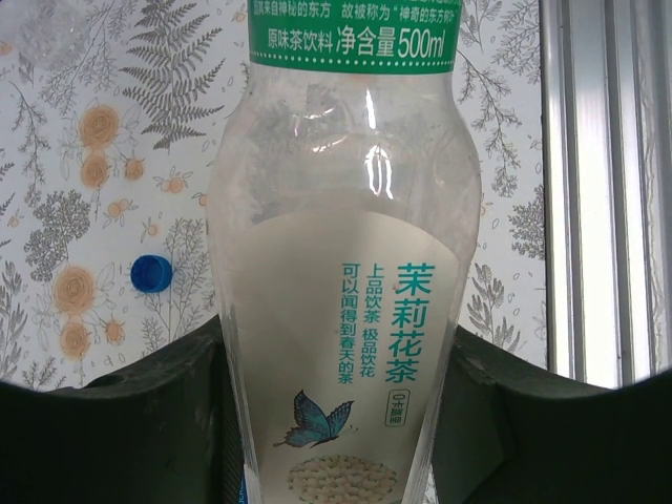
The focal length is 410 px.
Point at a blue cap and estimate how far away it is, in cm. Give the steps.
Location: (150, 272)
Opposite edges: (130, 274), (171, 274)
Size in the image = 171 - 130 = 41 px
Physical size ≈ 3.2 cm
Distance from the camera = focal length * physical size / size in the image = 410 * 3.2 / 41 = 32.0 cm
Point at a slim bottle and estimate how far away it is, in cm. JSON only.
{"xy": [343, 200], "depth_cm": 7.0}
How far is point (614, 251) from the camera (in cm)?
28.2
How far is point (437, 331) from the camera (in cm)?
8.4
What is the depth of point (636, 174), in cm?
28.5
